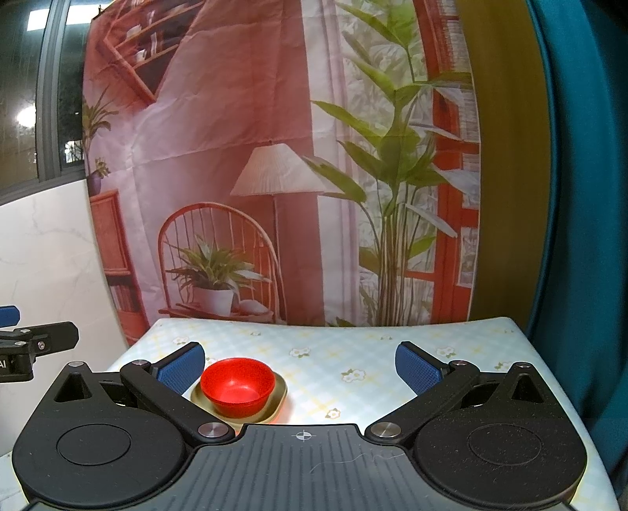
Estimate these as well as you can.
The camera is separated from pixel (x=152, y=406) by 62 mm.
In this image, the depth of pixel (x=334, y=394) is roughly 485 mm.
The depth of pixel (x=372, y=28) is 486 mm.
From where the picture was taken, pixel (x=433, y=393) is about 69 mm away.
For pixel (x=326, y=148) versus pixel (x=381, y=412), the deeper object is pixel (x=326, y=148).
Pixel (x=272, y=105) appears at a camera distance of 615 mm.
